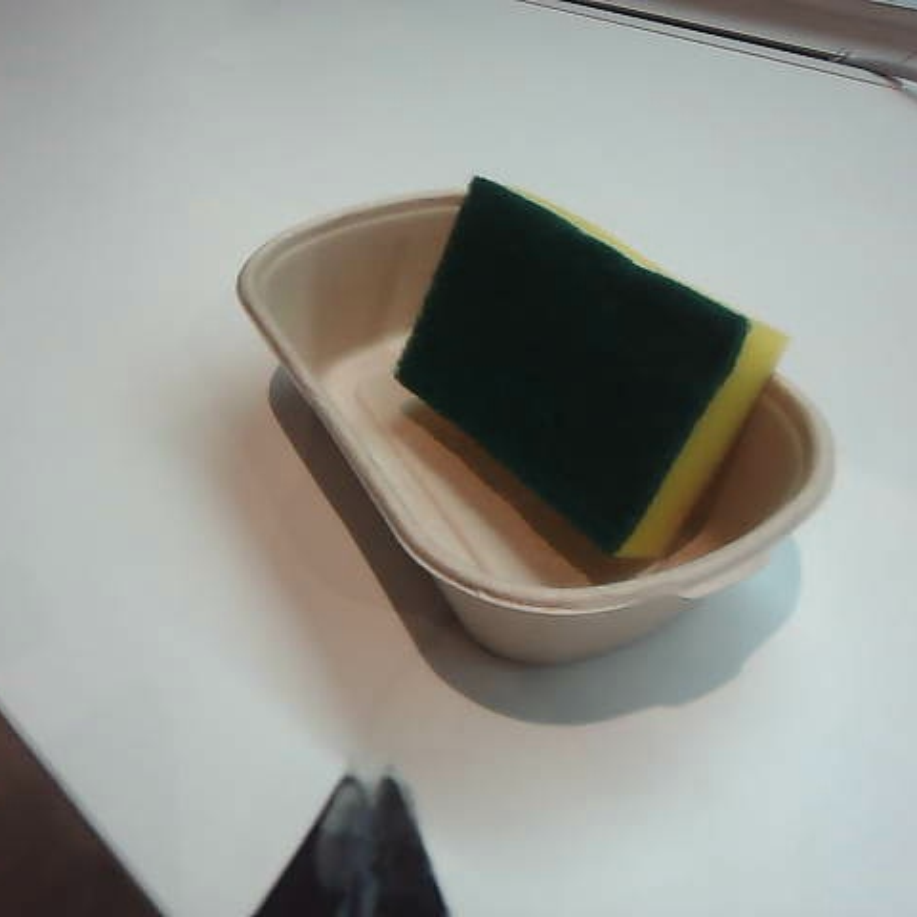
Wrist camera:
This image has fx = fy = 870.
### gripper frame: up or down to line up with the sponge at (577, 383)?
down

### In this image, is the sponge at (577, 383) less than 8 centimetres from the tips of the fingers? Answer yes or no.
no

